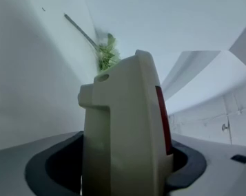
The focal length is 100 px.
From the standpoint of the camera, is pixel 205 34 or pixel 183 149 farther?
pixel 205 34

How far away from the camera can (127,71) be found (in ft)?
0.26

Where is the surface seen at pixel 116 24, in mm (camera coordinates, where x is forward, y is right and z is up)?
(295, -18, 247)

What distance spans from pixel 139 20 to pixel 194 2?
0.623ft

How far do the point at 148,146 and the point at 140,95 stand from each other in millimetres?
35

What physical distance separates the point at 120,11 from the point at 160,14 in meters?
0.13

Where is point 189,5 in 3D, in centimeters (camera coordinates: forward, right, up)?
(21.1, 21.3, 27.2)

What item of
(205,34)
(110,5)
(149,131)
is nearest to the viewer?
(149,131)

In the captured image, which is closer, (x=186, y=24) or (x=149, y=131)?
(x=149, y=131)

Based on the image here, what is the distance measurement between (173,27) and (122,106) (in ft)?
1.26

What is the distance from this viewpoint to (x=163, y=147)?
0.225 feet

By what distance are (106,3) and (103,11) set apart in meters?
0.03

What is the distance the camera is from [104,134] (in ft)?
0.28

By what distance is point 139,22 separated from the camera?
0.942 ft

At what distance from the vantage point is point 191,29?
30.1 centimetres

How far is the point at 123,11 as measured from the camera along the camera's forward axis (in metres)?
0.25

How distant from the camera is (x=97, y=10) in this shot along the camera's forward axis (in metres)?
0.24

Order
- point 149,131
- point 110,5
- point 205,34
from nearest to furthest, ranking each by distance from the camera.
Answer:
1. point 149,131
2. point 110,5
3. point 205,34

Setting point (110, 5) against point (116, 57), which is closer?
point (110, 5)

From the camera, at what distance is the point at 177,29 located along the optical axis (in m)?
0.30

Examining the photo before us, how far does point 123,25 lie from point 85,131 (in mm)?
348

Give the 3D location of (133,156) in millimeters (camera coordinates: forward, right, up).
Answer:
(69, 7, -41)

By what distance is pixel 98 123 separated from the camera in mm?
89
